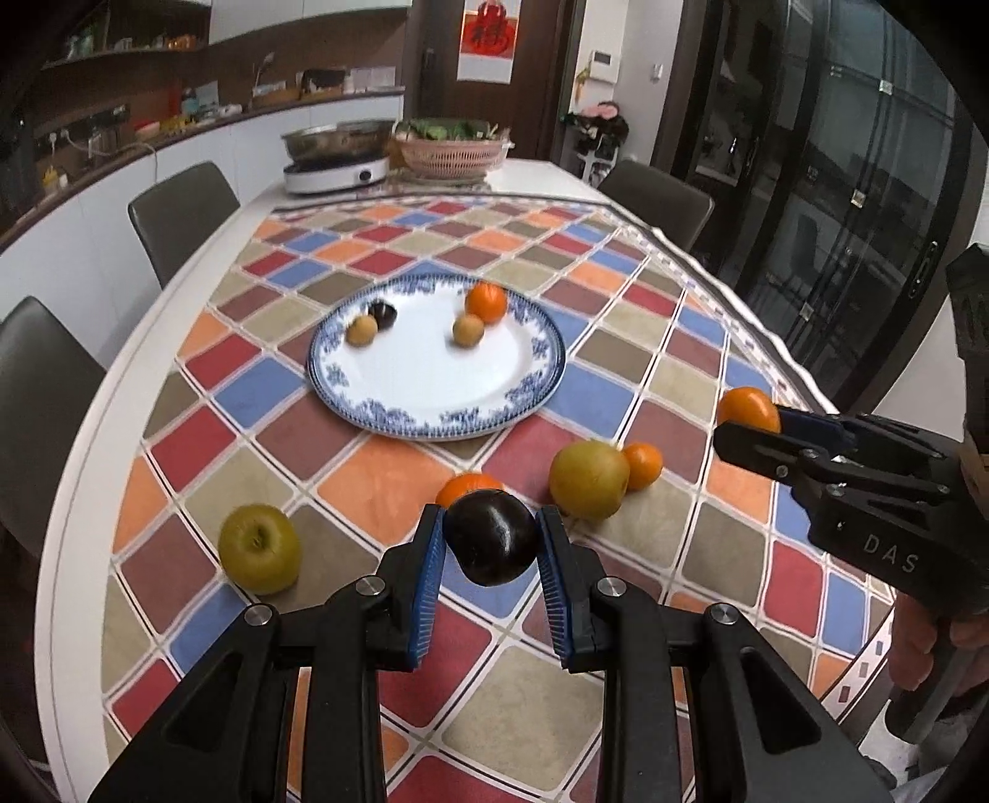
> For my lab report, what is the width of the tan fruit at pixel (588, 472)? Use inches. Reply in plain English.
Maybe 1.8 inches.
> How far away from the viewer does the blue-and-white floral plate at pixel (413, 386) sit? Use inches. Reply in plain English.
I'd estimate 11.3 inches.
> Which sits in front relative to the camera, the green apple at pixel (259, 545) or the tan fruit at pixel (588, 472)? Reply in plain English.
Going with the green apple.
